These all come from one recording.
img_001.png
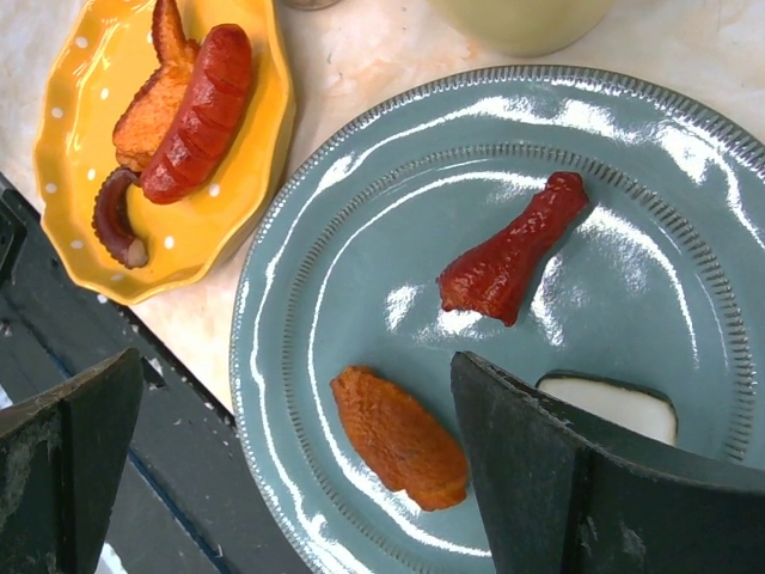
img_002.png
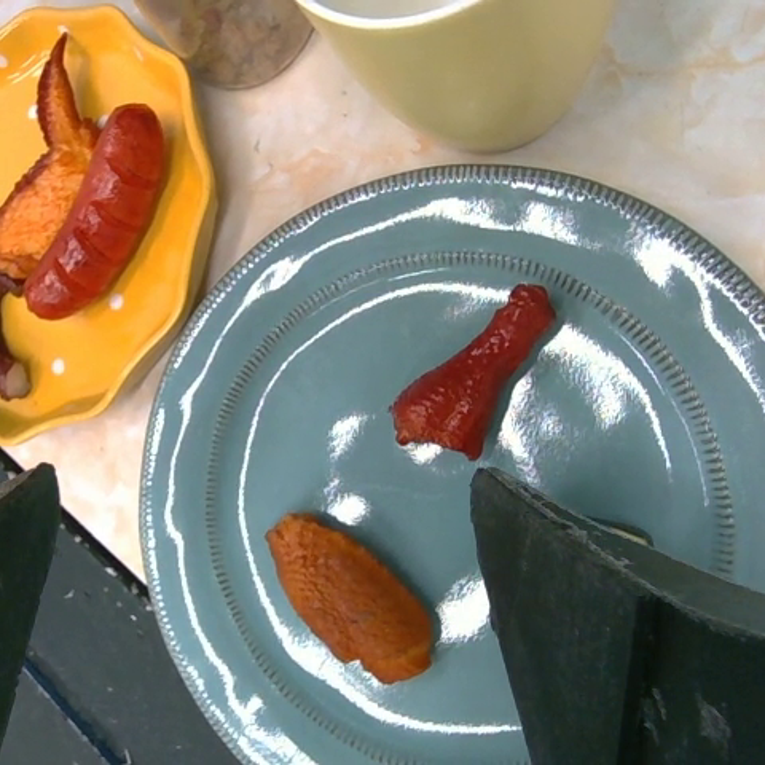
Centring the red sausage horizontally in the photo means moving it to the right.
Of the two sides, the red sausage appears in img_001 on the left.
